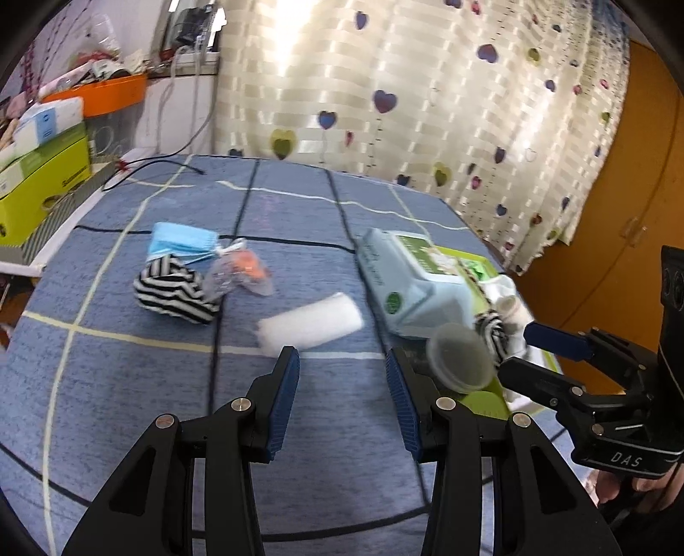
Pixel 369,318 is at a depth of twenty-nine centimetres.
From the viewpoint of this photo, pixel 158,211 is thirty-one centimetres away.
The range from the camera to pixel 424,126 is fifty-seven centimetres.
